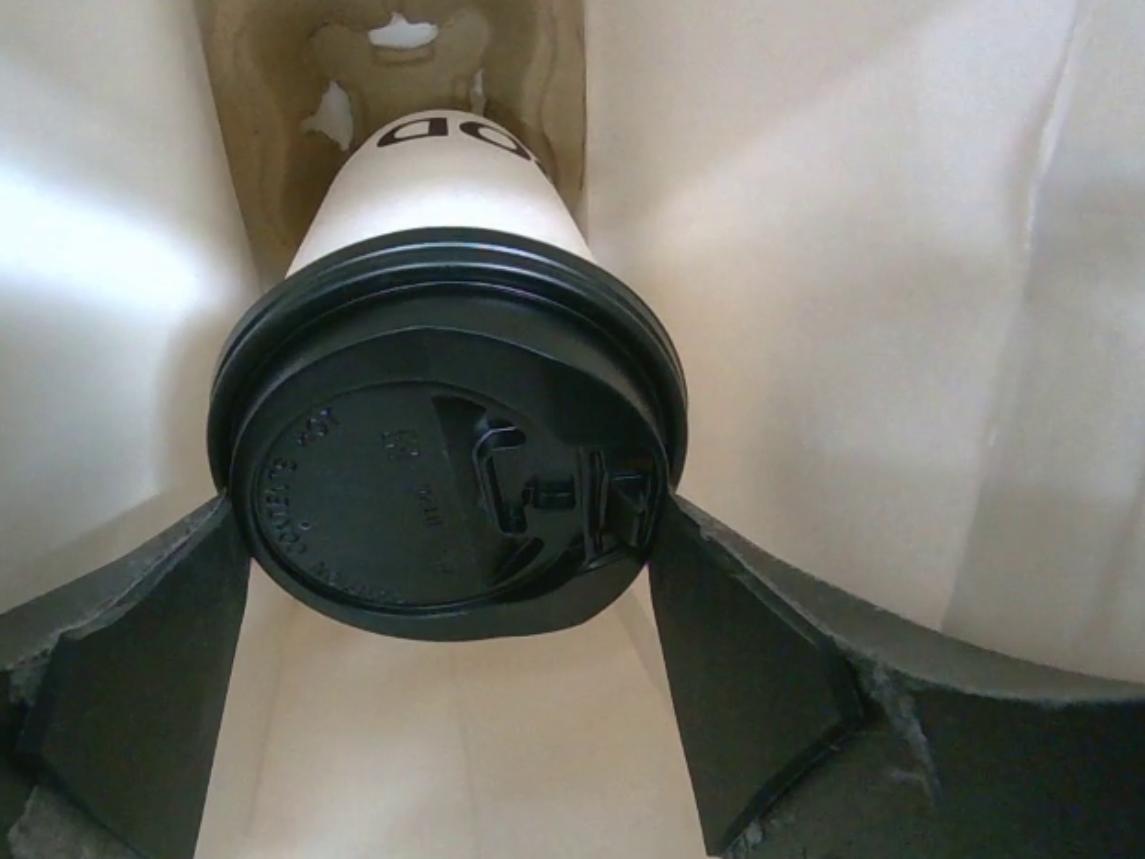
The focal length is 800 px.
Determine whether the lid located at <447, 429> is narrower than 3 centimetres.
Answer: Nope
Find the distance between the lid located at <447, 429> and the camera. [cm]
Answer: About 12.3 centimetres
